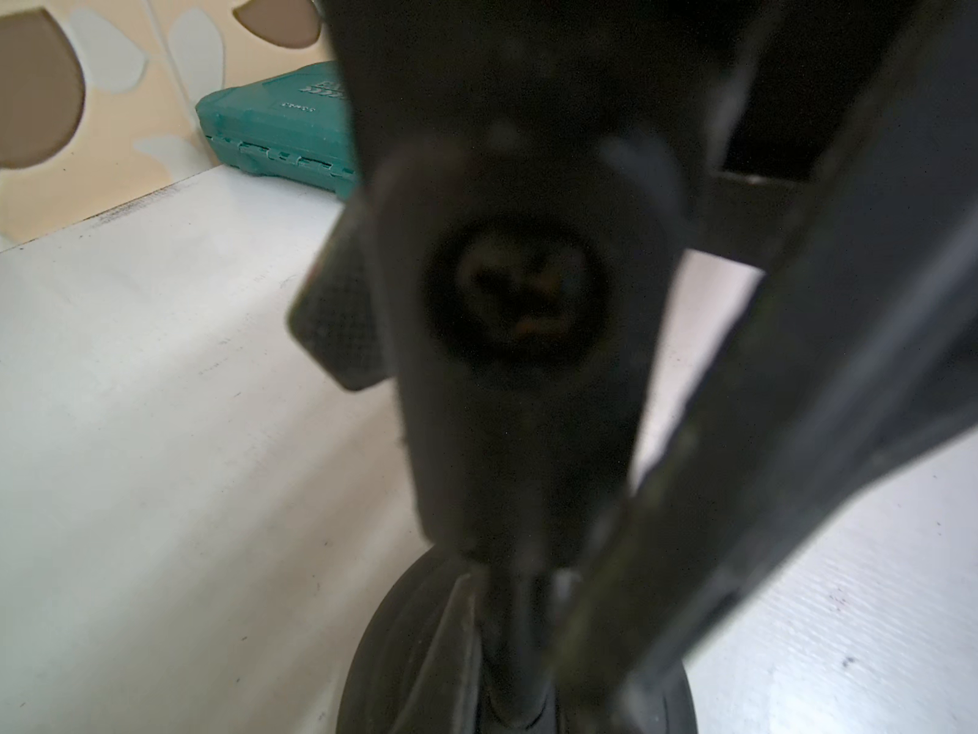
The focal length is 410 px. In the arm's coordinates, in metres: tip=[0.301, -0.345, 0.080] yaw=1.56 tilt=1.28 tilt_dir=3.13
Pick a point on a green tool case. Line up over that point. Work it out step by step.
Green tool case: pixel (274, 126)
Going straight down, the gripper lands at: (518, 675)
Error right in the image ≈ -0.214 m
Error up in the image ≈ 0.359 m
Image right, in the arm's axes = (cos(yaw), sin(yaw)) = (cos(1.56), sin(1.56)) = (0.011, 1.000)
Image up, in the arm's axes = (-sin(yaw), cos(yaw)) = (-1.000, 0.011)
Move = error right × image right + error up × image up = -0.214 × (0.011, 1.000) + 0.359 × (-1.000, 0.011) = (-0.361, -0.210) m
Target = tip + move = (0.301, -0.345) + (-0.361, -0.210) = (-0.060, -0.555) m
Distance to move = √((-0.361)² + (-0.210)²) = 0.418 m
Lined up already (within 0.02 m)? 0.418 ≥ 0.02, so no
